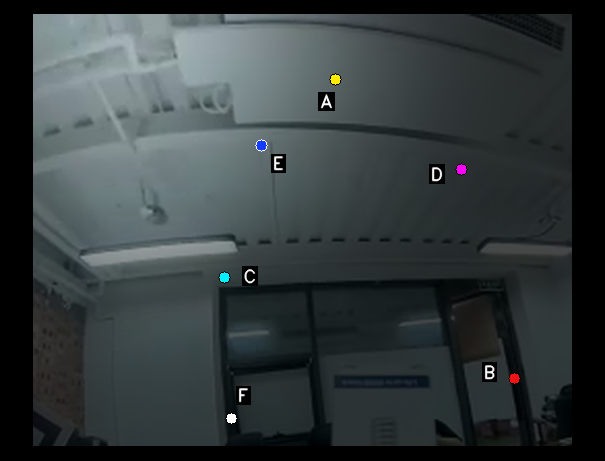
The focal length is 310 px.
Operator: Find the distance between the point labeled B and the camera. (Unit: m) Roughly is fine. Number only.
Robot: 2.7
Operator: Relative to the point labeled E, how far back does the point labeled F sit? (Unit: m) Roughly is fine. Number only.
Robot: 0.5
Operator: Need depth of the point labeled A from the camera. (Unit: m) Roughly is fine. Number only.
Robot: 1.4
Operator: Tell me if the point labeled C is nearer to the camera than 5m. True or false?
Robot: True
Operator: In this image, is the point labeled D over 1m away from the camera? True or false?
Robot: True
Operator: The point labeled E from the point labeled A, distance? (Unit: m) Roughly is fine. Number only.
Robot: 0.8
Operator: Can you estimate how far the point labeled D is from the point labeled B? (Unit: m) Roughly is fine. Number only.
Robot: 2.5
